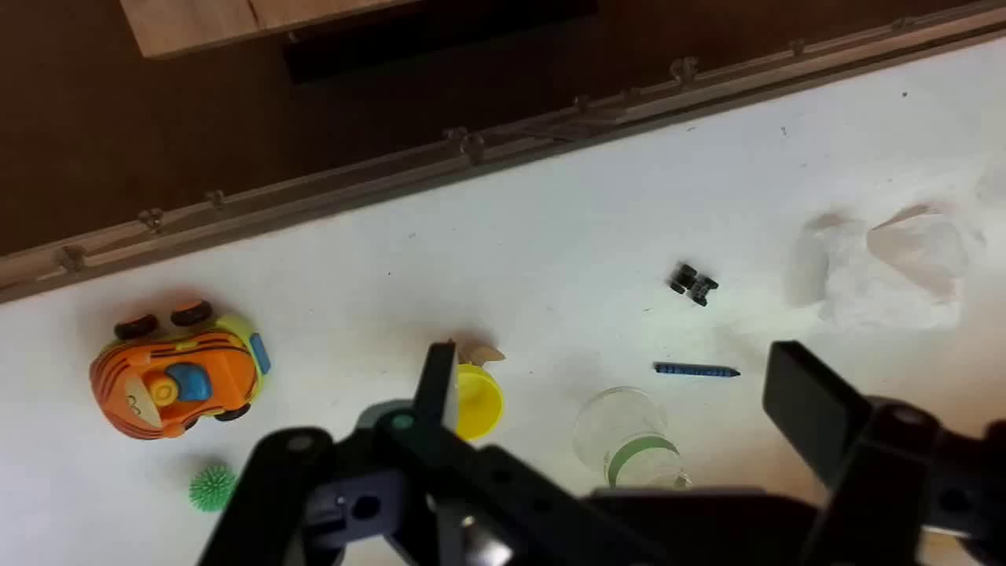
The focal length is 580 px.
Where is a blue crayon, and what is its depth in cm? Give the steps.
Position in the image: (665, 366)
Endpoints: (654, 367), (738, 372)
Apparent span = √((738 − 654)² + (372 − 367)²) = 84 px
Physical span ≈ 8.3 cm
Depth = focal length × physical span ÷ apparent span = 580 × 8.3 ÷ 84 = 57.3 cm
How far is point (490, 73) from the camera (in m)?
1.26
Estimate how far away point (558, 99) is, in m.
1.29
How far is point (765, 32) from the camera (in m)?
1.31
